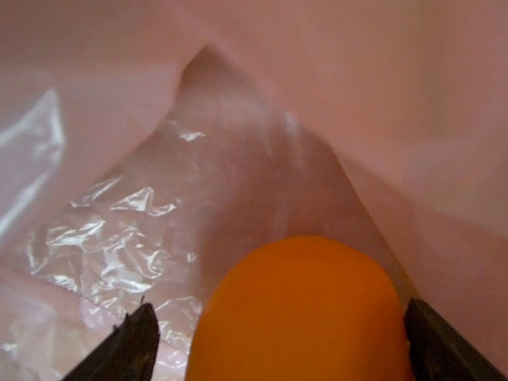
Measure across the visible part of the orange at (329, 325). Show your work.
True span ~ 6.4 cm
Endpoints: (198, 325), (403, 325)
Span in pixels = 403 - 198 = 205 px
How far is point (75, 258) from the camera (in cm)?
11.7
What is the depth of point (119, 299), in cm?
11.8
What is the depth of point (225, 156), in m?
0.124
